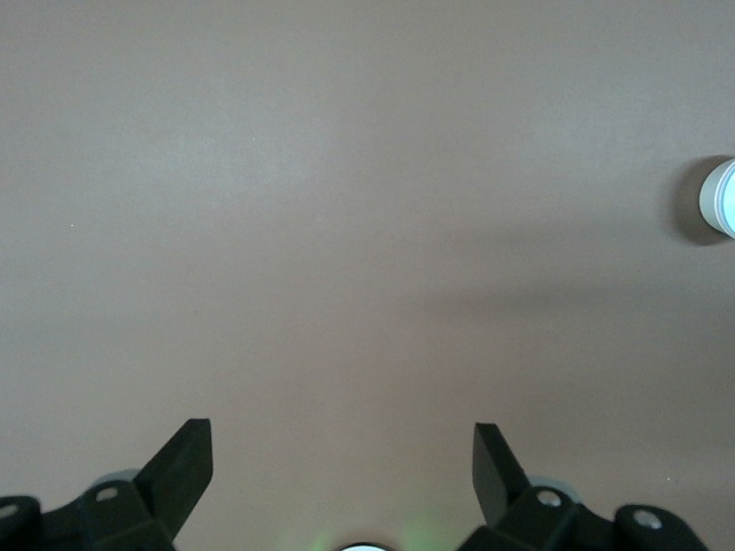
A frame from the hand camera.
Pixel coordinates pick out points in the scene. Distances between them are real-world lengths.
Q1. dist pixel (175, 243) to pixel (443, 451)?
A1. 19.4 inches

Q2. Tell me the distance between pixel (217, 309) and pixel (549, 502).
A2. 23.2 inches

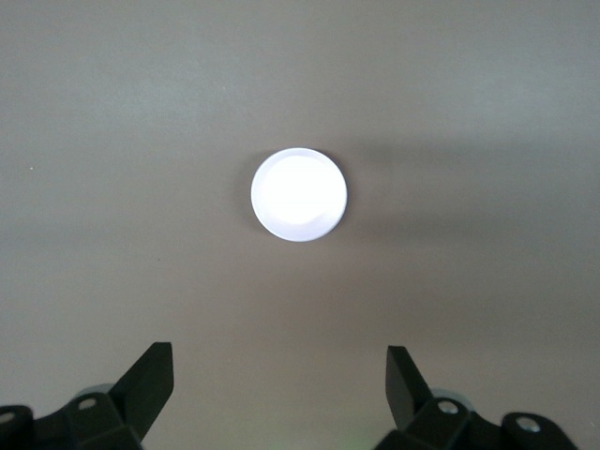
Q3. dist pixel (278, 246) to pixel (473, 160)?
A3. 11.4 inches

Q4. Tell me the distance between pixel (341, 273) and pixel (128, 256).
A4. 12.0 inches

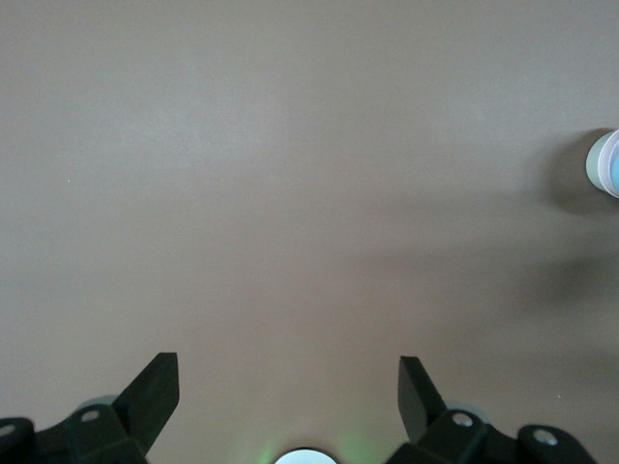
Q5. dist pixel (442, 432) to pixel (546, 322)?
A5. 26.9 inches

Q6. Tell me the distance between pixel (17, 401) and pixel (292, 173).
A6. 26.6 inches

